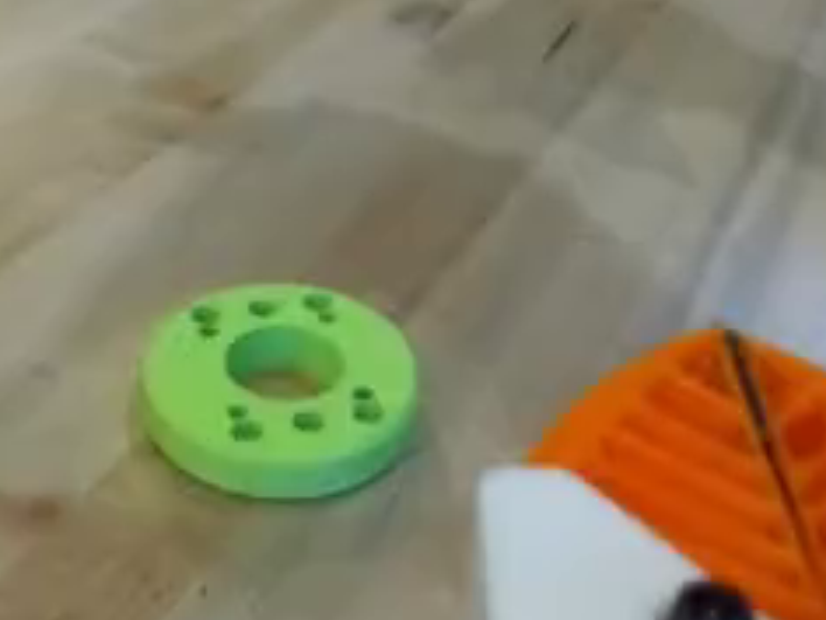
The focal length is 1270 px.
the green disc physical width: 3.4 inches
measured depth of the green disc: 16.8 inches
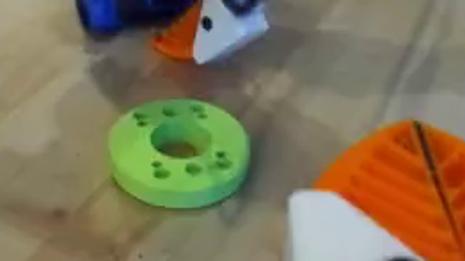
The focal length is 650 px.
measured depth of the green disc: 16.8 inches
